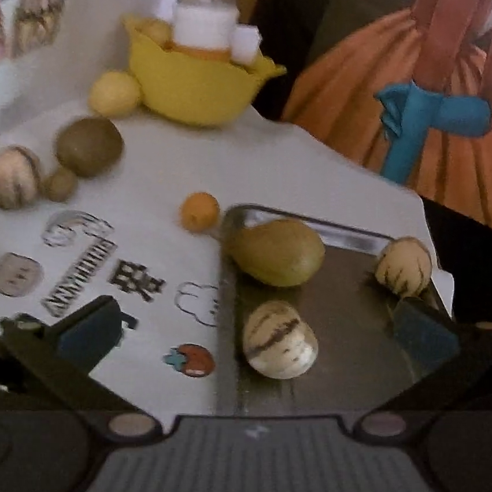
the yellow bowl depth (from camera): 49.1cm
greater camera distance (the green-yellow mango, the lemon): The lemon
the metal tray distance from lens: 33.9cm
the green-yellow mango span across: 7.0cm
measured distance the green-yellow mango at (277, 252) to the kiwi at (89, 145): 18.7cm
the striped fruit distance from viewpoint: 28.1cm
